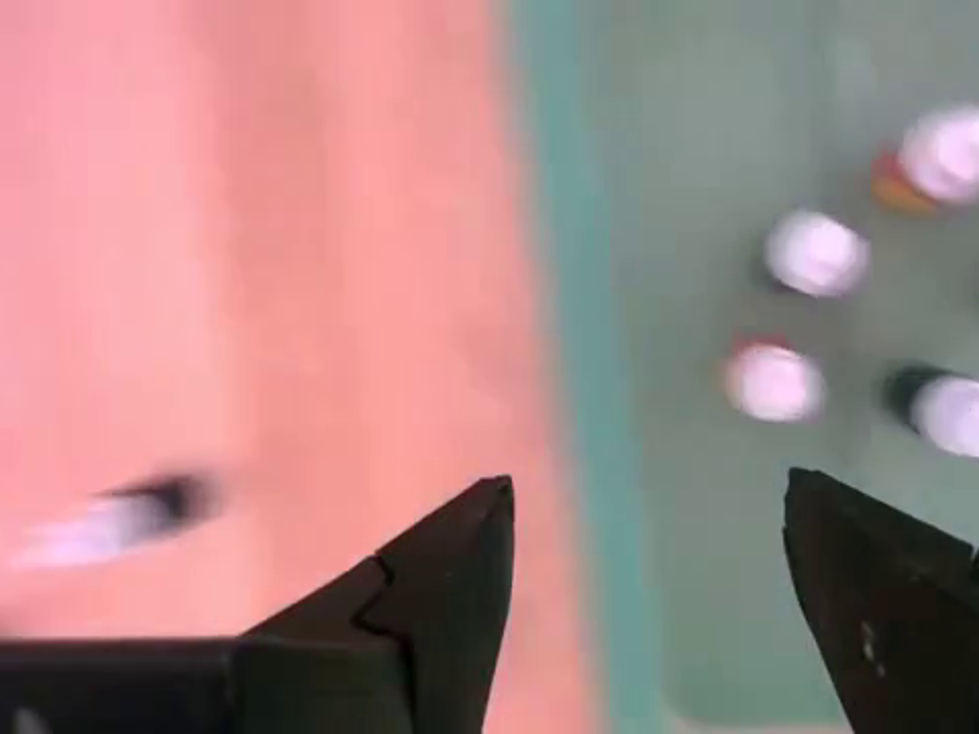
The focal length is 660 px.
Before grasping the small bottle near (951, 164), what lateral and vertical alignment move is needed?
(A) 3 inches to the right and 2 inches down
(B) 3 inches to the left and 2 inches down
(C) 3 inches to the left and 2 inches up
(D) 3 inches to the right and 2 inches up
D
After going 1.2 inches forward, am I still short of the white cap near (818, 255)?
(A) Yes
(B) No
A
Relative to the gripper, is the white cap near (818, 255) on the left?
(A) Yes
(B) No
B
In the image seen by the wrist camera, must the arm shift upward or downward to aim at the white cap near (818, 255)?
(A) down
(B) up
B
